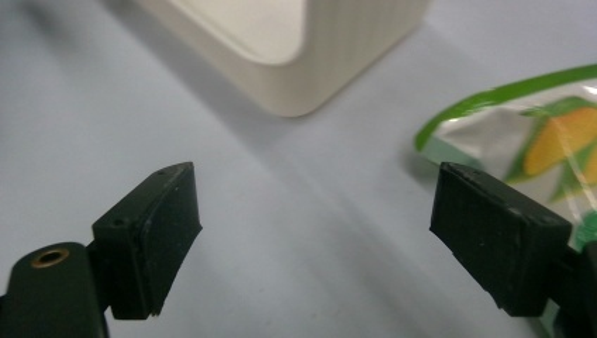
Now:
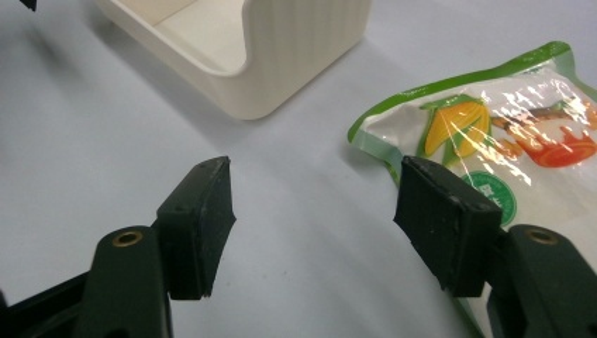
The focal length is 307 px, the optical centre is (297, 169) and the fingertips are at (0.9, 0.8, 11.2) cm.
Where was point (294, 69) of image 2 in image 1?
[349, 58]
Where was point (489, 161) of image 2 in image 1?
out of view
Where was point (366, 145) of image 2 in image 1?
[439, 156]
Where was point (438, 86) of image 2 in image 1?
[536, 84]
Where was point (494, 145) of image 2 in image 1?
out of view
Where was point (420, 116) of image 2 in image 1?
[519, 124]
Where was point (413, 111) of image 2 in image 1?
[509, 118]
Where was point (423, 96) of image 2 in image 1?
[519, 97]
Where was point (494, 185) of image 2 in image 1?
out of view
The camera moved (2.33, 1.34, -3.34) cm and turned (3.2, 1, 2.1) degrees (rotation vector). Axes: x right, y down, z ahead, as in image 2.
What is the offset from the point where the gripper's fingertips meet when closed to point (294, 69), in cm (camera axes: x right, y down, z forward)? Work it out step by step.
Same point in image 1: (349, 58)
Lens distortion: small
Without the rotation = (349, 58) rotated by (-3.2, -1, -2.1) degrees = (339, 76)
Shift in x = 339 − 294 = 45 px
Pixels from centre = 339 − 297 = 42 px
Depth = (focal length × move right − pixels from centre × move ahead) ÷ shift = (307 × 2.33 − 42 × (-3.34)) ÷ 45 = (715.31 − (-140.28)) ÷ 45 = 855.59 ÷ 45 = 19.0 cm
Right of the camera = (x − centre x) × depth ÷ focal length = (294 − 297) × 19.0 ÷ 307 = -0.2 cm
Down from the camera = (y − centre y) × depth ÷ focal length = (69 − 169) × 19.0 ÷ 307 = -6.2 cm
Offset = (right, down, depth) − fingertips = (-0.2, -6.2, 19.0) − (0.9, 0.8, 11.2) = (-1.1, -7.0, 7.8) cm
Between the fingers? no
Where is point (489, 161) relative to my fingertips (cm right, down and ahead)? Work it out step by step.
Same point in image 1: out of view, so can't triangulate
Depth ≈ 14.0 cm
Right of the camera = (x − centre x) × depth ÷ focal length = (489 − 297) × 14.0 ÷ 307 = 8.8 cm
Down from the camera = (y − centre y) × depth ÷ focal length = (161 − 169) × 14.0 ÷ 307 = -0.4 cm
Offset = (right, down, depth) − fingertips = (8.8, -0.4, 14.0) − (0.9, 0.8, 11.2) = (7.9, -1.2, 2.8) cm
Between the fingers? no
